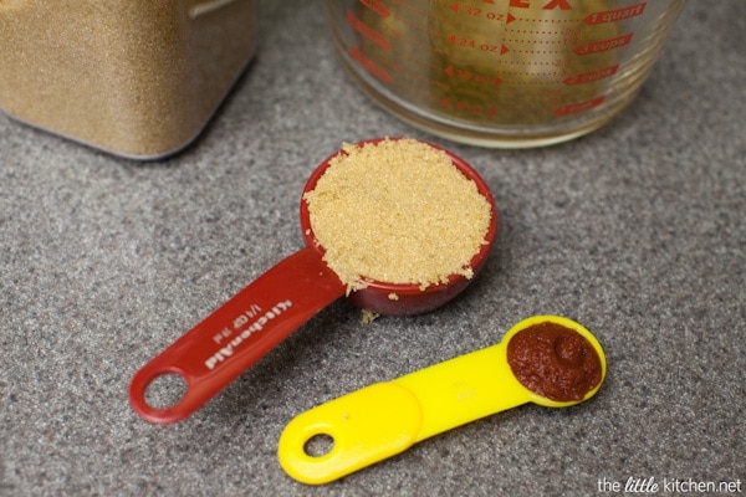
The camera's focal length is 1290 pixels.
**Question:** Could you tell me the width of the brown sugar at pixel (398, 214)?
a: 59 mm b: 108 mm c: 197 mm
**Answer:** a

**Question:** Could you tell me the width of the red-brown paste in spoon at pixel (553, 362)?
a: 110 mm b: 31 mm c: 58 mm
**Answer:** b

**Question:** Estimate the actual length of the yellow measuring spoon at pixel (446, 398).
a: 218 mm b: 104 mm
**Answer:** b

